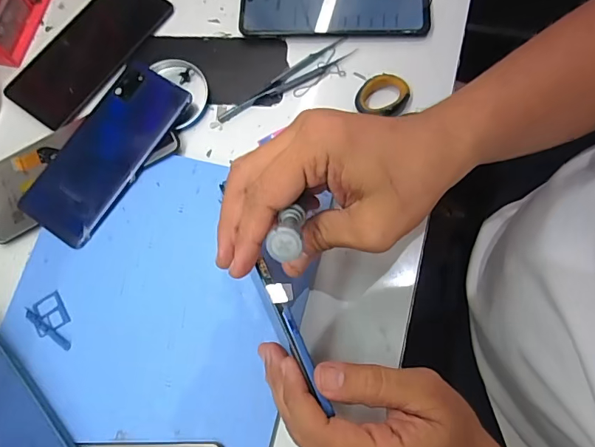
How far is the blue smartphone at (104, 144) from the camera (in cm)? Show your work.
Edge pixels: (161, 75), (45, 229)
Actual size across the line of sight ≈ 15.9 cm
Size in pixels = √((161 - 45)² + (229 - 75)²) = 193 px
Focal length ≈ 440 px
Depth = focal length · actual size / size in pixels = 440 · 15.9 / 193 = 36.2 cm
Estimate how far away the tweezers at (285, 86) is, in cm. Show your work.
Edge pixels: (217, 121), (346, 39)
Actual size across the line of sight ≈ 13.4 cm
Size in pixels = √((346 - 217)² + (121 - 39)²) = 153 px
Depth = focal length · actual size / size in pixels = 440 · 13.4 / 153 = 38.5 cm
